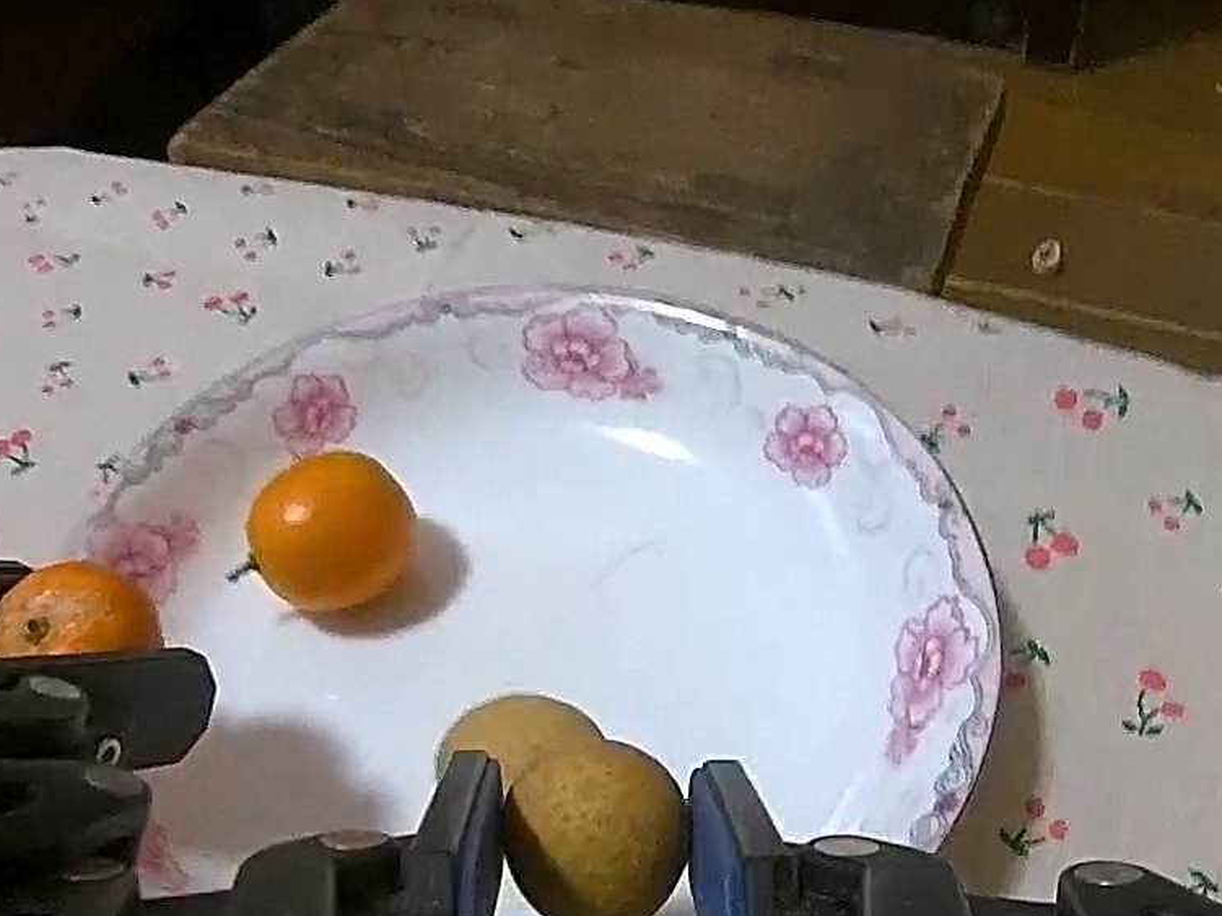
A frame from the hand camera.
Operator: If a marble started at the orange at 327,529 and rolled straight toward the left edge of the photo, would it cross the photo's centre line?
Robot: No
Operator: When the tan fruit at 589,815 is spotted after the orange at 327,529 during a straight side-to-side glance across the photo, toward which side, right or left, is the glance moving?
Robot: Right
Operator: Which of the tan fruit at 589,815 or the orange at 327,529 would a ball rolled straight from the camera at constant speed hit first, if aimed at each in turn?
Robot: The tan fruit
